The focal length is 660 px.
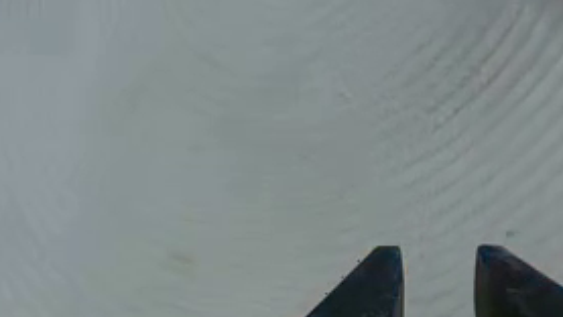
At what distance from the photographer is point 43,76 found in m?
0.276

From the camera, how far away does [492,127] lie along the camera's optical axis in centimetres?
18.0

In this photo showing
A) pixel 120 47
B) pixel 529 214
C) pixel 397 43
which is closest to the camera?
pixel 529 214

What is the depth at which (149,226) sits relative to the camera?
0.232 m

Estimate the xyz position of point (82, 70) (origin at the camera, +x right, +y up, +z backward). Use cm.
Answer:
(-7.3, 3.3, -26.7)

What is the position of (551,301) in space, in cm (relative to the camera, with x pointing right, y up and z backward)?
(3.4, -1.8, -7.9)

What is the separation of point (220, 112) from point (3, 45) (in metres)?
0.115

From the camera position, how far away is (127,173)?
0.797 ft

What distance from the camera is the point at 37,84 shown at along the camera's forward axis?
0.276 metres

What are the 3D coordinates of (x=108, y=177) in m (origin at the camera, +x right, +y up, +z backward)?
(-0.059, -0.007, -0.247)

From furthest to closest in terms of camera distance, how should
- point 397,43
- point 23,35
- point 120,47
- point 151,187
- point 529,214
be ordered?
point 23,35
point 120,47
point 151,187
point 397,43
point 529,214

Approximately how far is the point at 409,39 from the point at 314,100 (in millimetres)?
36

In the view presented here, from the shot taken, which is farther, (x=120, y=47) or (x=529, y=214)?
(x=120, y=47)

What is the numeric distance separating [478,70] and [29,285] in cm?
17.4

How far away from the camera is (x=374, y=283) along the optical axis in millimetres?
88

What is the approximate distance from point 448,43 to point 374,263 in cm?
11.5

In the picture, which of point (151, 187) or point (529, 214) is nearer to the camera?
point (529, 214)

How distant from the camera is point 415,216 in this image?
0.609 feet

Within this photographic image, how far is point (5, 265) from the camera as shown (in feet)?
0.855

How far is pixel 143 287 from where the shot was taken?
0.745ft

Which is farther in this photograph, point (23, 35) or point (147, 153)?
point (23, 35)

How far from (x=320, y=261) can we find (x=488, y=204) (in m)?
0.053

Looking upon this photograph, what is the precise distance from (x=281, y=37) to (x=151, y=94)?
0.176 feet
